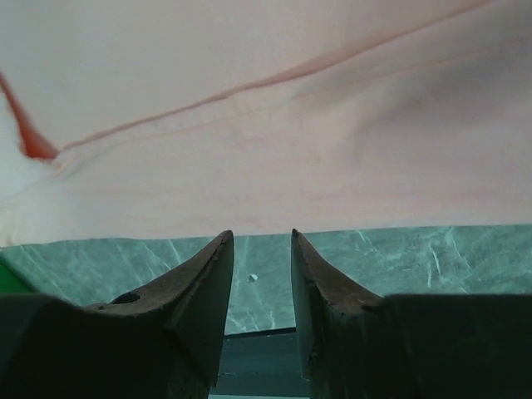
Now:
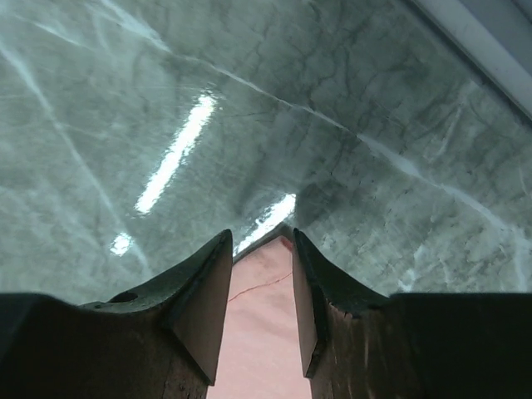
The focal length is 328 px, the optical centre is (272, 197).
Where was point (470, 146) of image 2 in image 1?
out of view
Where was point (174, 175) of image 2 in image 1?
out of view
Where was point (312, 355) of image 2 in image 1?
on the gripper
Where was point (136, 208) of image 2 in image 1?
out of view
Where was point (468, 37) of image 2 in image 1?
out of view
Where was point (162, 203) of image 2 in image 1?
out of view
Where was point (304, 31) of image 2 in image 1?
out of view
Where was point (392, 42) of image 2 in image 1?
out of view
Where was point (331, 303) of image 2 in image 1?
on the gripper
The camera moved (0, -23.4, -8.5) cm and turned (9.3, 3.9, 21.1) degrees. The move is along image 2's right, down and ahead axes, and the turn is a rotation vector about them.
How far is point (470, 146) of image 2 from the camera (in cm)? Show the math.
Same point in image 1: out of view, so can't triangulate
Depth by eye ~ 12.9 cm
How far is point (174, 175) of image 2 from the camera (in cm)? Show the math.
Same point in image 1: out of view, so can't triangulate
Depth by eye ~ 14.7 cm
